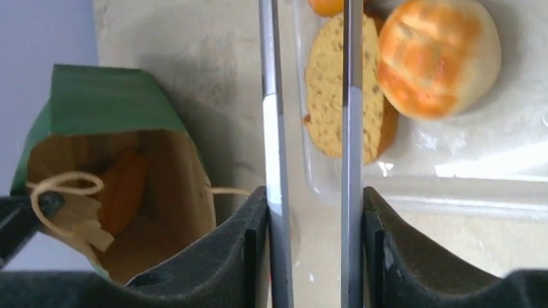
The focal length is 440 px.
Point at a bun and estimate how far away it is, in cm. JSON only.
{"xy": [439, 43], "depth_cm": 25.0}
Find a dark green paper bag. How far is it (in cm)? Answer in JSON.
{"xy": [106, 116], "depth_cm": 39.4}
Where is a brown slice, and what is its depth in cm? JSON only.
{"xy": [323, 76], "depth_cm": 34.2}
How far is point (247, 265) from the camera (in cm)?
8.3
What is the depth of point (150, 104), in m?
0.45
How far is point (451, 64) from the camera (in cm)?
25.0
